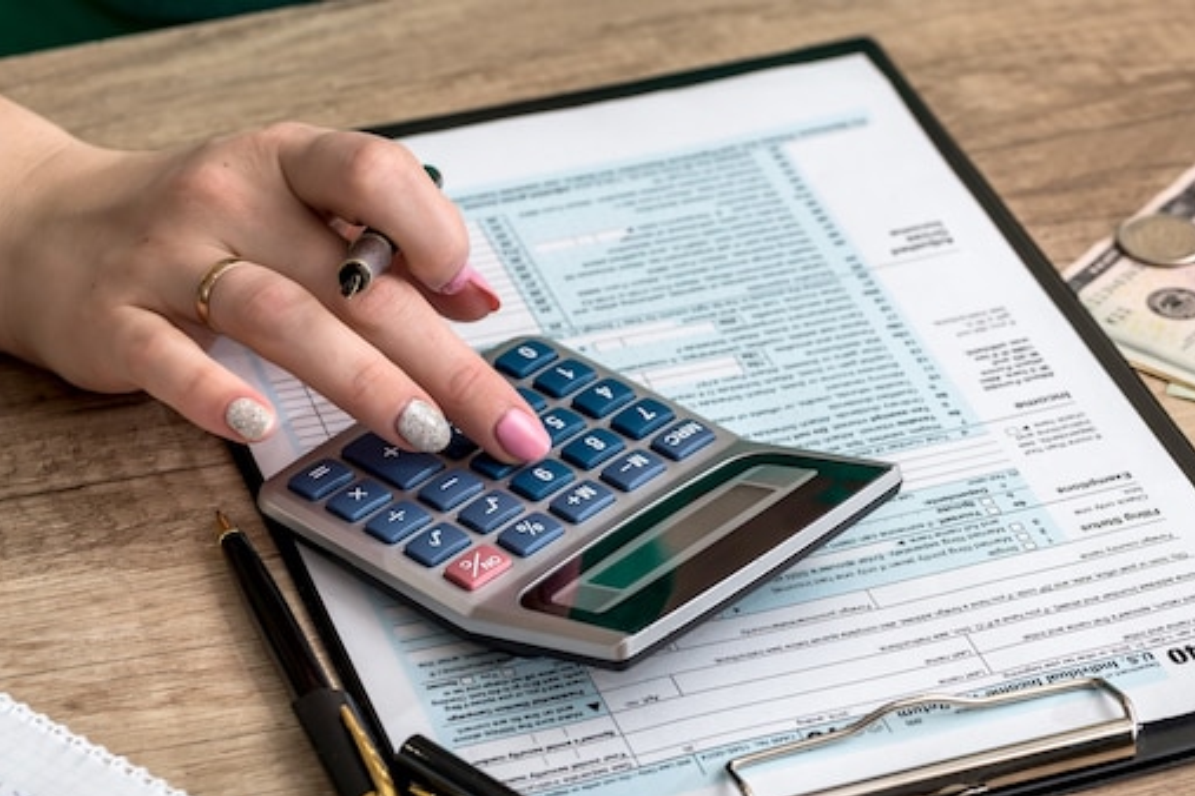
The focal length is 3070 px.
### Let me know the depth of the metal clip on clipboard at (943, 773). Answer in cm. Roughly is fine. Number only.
72

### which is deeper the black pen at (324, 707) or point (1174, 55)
point (1174, 55)

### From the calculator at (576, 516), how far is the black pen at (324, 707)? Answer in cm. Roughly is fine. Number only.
8

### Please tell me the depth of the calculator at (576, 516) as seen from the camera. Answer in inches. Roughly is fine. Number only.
30

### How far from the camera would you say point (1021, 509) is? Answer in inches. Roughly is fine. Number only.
31

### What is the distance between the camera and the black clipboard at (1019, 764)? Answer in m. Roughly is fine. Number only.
0.72

